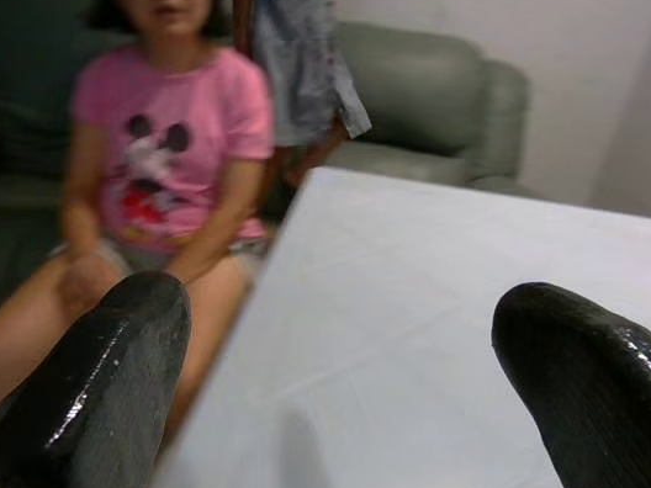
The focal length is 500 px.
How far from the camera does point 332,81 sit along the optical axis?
114.5 centimetres

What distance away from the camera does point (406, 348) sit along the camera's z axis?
334 millimetres

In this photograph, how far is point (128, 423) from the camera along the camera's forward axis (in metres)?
0.070

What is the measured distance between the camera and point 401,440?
254 mm

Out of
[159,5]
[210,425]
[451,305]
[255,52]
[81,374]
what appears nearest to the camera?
[81,374]

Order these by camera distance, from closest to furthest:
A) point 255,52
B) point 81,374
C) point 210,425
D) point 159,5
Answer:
point 81,374, point 210,425, point 159,5, point 255,52

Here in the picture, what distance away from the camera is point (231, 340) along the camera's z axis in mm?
312

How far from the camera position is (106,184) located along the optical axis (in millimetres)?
920

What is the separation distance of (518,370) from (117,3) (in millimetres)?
930

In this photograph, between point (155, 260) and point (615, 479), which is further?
point (155, 260)

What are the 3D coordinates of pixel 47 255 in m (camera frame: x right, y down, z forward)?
(-0.554, 0.023, 0.985)

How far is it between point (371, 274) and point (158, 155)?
0.594m

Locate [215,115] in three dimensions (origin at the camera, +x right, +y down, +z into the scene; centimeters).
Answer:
(-19.6, -22.9, 89.7)

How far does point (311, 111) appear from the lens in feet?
3.819

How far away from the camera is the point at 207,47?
0.907 m

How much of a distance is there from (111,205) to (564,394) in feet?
3.104

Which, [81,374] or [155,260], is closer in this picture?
[81,374]

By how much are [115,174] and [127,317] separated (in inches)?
36.00

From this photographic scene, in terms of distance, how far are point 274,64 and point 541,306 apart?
1109 mm

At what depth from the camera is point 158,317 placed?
81 millimetres

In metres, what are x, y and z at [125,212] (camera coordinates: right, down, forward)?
(-0.365, -0.057, 0.909)

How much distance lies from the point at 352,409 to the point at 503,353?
183mm

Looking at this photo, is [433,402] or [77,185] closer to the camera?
[433,402]
